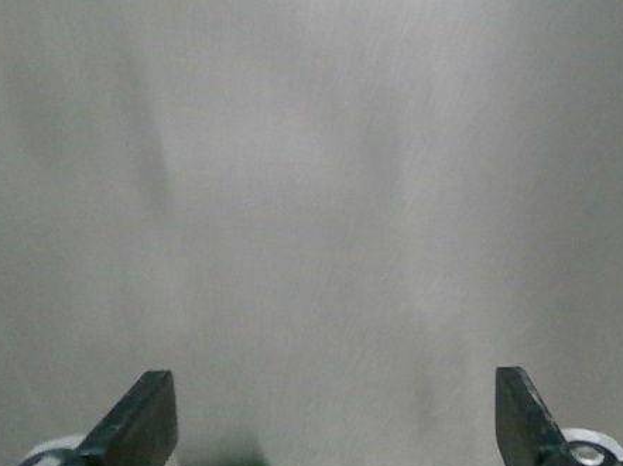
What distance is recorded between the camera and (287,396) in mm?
251

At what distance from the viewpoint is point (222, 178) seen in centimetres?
23.0

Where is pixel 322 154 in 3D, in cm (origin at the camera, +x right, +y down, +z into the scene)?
(0.5, -3.3, 22.6)

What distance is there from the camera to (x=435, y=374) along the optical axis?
0.25 meters

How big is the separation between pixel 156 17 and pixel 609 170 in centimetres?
19.7

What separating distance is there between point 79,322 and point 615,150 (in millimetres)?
241

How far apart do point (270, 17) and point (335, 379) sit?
156 millimetres

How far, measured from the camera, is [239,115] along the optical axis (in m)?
0.22

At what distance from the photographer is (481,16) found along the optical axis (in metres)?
0.21

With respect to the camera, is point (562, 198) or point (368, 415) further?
point (368, 415)

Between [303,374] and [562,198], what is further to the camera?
[303,374]

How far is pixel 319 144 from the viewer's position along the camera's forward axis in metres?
0.23

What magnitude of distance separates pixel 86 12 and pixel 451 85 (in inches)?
5.78

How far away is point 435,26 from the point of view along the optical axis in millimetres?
211

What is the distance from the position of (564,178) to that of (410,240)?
71mm

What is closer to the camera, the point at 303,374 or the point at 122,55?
the point at 122,55

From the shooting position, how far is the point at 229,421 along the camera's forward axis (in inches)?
10.05

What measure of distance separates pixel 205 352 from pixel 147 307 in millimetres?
32

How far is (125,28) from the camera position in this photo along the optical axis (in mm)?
219

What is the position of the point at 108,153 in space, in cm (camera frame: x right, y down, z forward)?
(-8.2, -3.3, 23.0)

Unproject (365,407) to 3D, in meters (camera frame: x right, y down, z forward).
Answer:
(0.025, 0.078, 0.251)
